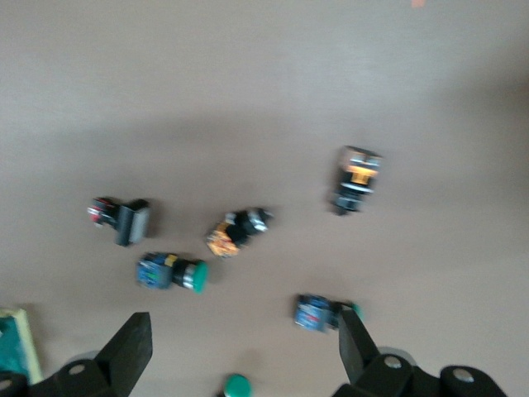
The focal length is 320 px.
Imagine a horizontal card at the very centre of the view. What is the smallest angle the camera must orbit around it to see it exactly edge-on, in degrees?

73

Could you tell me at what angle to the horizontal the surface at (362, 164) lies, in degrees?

15

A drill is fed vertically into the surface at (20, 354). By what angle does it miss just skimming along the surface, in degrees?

17

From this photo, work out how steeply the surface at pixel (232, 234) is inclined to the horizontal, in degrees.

5

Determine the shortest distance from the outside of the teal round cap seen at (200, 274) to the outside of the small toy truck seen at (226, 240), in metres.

0.025

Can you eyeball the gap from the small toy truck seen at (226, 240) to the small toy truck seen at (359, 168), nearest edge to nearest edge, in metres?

0.070

